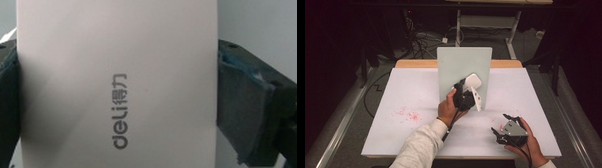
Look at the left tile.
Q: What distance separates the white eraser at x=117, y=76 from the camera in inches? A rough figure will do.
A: 4 inches from the camera.
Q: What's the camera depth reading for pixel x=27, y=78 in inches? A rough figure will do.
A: Close to 4 inches.
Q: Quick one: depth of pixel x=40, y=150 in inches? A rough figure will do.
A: Roughly 4 inches.
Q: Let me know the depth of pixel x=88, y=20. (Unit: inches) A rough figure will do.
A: That's 4 inches.
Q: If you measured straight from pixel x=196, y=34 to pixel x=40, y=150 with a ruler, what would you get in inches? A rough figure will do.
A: 3 inches
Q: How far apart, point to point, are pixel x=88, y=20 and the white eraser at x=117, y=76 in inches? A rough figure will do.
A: My estimate is 1 inch.
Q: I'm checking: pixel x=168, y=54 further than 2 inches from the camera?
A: Yes.
